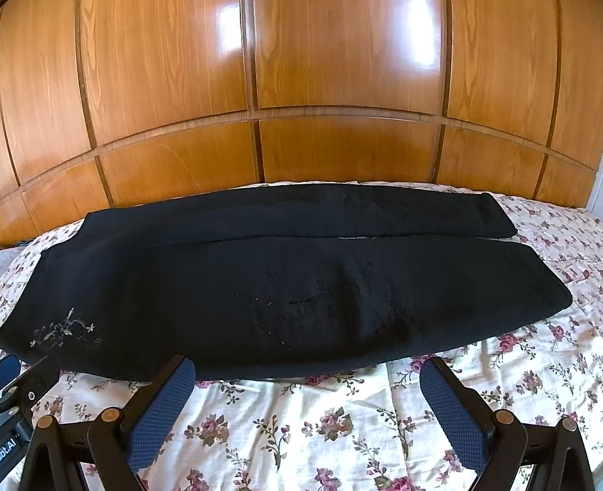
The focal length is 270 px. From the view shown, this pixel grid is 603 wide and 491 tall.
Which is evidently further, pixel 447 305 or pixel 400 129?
pixel 400 129

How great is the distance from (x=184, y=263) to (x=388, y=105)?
0.453 meters

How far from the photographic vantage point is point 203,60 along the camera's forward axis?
15.44 inches

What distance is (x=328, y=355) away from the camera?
20.4cm

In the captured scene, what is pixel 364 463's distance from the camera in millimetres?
133

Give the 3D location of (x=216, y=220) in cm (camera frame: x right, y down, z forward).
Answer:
(-11.3, -3.6, 34.9)

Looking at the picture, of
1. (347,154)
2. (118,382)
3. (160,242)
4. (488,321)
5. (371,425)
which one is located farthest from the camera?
(347,154)

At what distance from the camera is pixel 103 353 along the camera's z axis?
0.694ft

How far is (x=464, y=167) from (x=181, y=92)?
0.621 m

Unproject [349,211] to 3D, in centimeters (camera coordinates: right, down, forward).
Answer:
(6.5, -4.7, 36.2)

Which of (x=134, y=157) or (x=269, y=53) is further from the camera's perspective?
(x=134, y=157)

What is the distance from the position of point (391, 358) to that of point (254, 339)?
0.119 m

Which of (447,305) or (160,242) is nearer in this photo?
(447,305)

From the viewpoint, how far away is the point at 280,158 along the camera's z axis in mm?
518

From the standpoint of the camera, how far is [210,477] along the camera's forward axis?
124 millimetres

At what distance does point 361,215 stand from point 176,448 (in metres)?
0.337

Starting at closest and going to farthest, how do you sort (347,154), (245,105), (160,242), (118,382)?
(118,382) → (160,242) → (245,105) → (347,154)

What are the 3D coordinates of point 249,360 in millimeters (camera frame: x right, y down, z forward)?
(-44, 94, 207)

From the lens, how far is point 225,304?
26.1 cm

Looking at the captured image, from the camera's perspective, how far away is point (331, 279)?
0.916 feet

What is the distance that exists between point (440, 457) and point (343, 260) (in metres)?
0.221

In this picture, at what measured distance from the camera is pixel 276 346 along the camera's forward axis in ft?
0.710

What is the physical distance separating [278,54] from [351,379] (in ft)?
1.657
